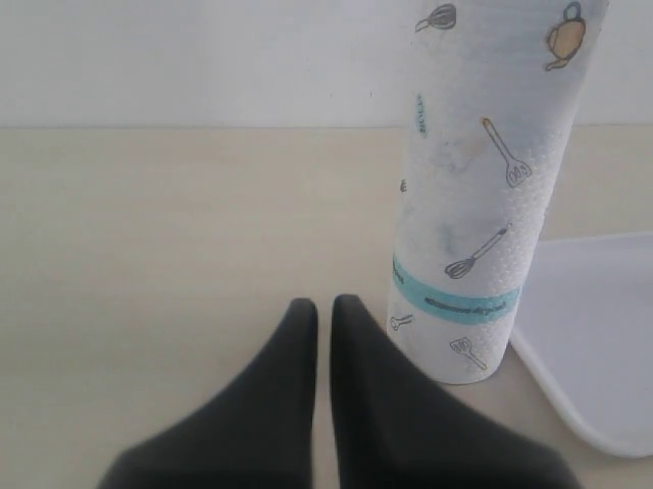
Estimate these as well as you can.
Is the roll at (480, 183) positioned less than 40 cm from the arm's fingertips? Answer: yes
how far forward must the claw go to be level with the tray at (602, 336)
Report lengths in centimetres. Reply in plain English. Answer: Around 20.9 cm to go.
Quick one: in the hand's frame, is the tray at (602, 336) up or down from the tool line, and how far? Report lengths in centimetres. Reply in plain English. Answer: The gripper should go 13.2 cm down.
